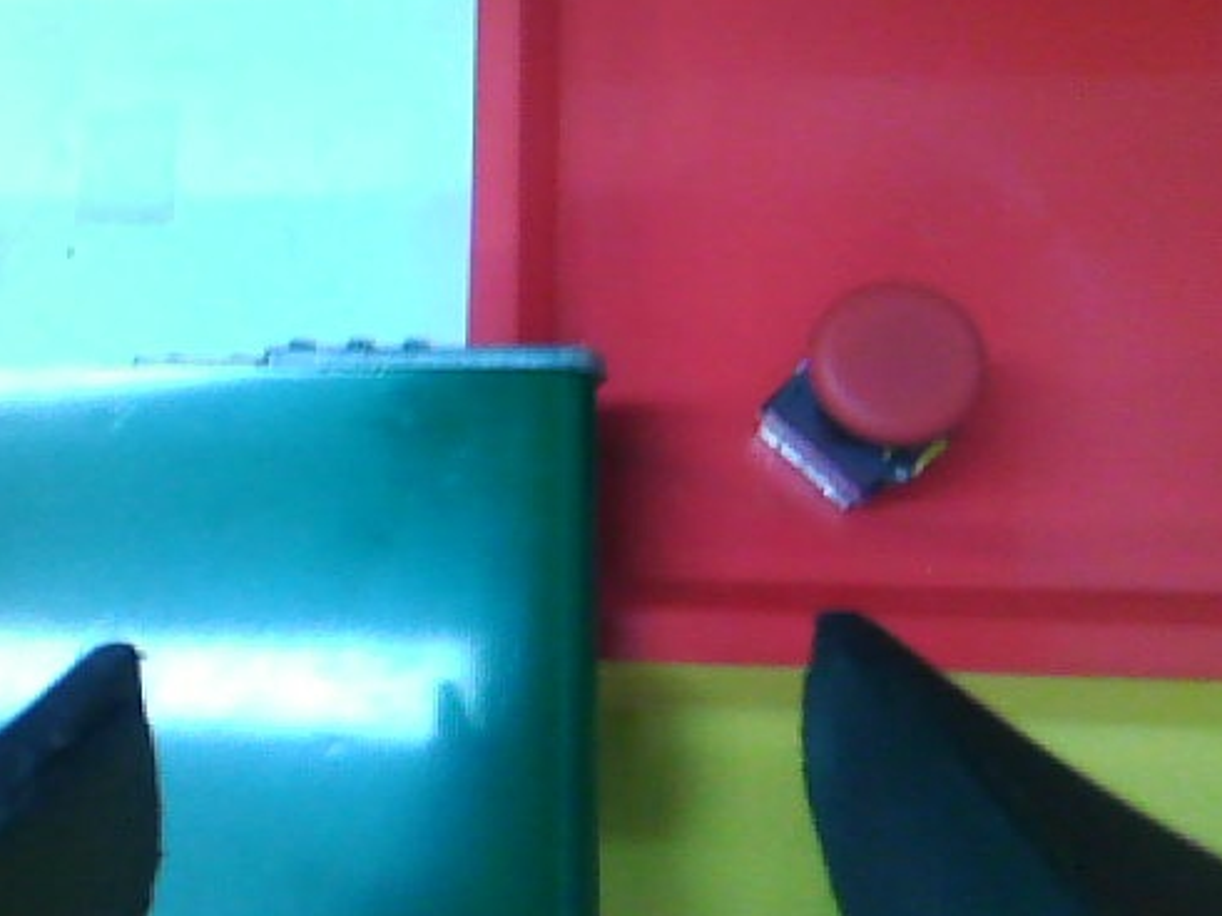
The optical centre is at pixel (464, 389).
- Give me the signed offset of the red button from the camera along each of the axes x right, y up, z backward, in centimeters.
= [9.5, 0.9, -27.0]
